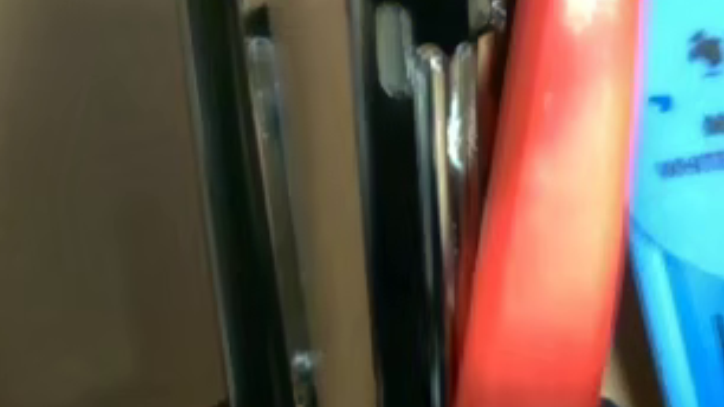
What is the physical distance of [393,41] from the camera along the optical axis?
77 millimetres

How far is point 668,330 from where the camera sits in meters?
0.119

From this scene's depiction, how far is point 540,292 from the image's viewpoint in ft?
0.254

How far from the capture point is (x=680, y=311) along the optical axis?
0.119m

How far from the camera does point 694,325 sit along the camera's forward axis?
121 millimetres

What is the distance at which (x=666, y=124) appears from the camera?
4.29 inches

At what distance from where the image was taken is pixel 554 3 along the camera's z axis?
2.99 inches

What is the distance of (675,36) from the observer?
10.6 centimetres

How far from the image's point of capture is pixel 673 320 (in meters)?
0.118
